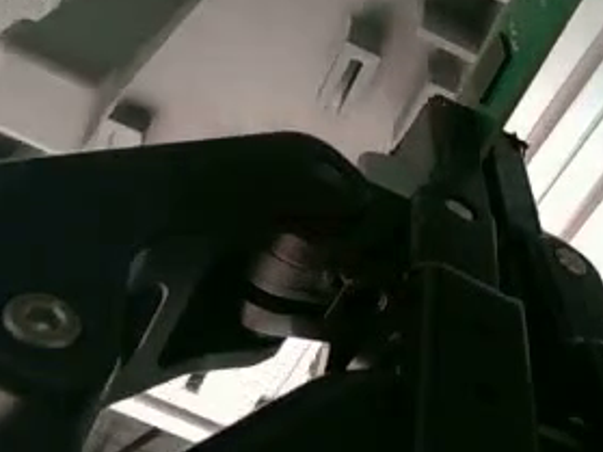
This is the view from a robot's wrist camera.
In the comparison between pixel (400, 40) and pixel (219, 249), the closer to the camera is pixel (219, 249).
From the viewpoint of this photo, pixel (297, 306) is 11.6 cm away.
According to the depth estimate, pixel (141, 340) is 10.0 cm from the camera.
